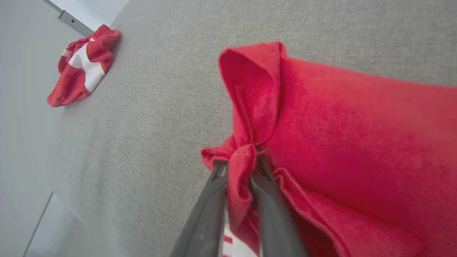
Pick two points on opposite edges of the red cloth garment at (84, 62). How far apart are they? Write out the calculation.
Actual size ≈ 17.1 cm
Edges: (53, 106), (109, 28)
Size in the image = √((109 - 53)² + (106 - 28)²) = 96 px
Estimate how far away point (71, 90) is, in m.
0.30
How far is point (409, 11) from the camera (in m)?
0.11
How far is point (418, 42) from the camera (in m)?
0.11
